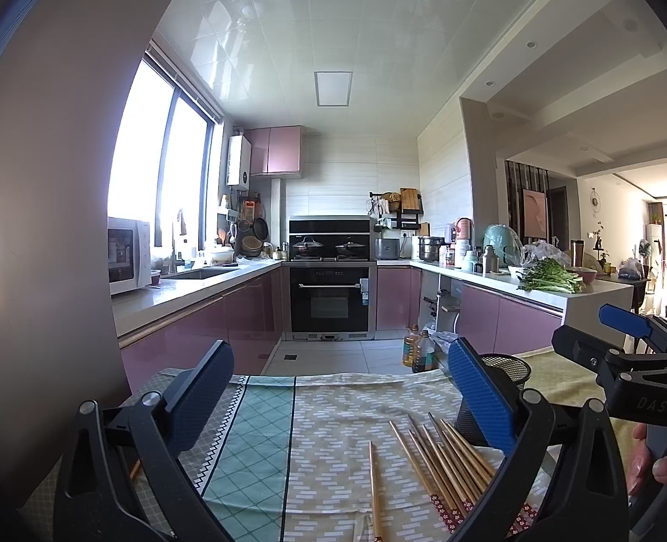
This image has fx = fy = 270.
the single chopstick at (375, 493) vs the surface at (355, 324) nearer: single chopstick at (375, 493)
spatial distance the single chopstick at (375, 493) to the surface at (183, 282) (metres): 1.13
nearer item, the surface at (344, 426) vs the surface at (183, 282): surface at (344, 426)
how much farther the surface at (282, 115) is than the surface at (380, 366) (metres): 0.38
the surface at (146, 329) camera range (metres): 0.56
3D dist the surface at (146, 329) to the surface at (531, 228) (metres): 4.22
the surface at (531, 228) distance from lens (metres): 3.04
